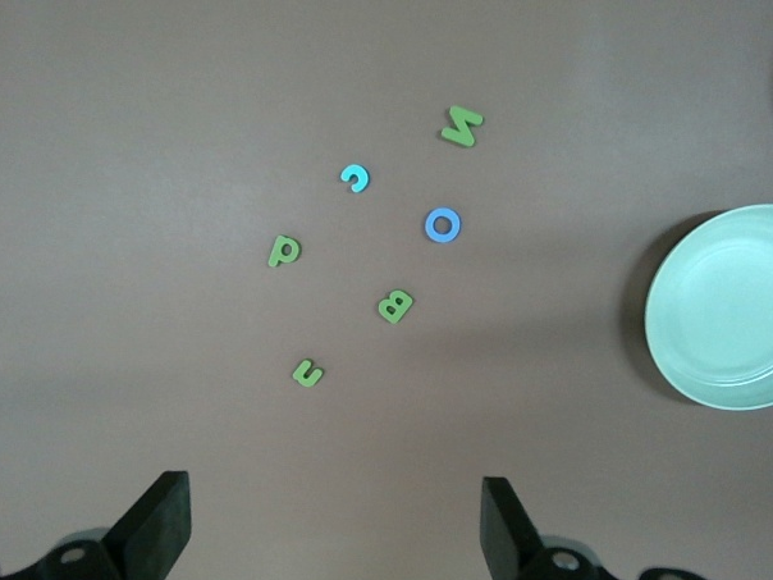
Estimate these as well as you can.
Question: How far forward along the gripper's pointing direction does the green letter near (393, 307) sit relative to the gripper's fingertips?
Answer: 0.338 m

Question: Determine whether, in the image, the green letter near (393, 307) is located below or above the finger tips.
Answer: above

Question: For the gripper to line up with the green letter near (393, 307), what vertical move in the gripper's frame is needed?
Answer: 0.038 m up

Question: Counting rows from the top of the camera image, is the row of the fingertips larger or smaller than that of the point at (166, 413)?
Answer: larger

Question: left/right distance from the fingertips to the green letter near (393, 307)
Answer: 0.036 m to the right

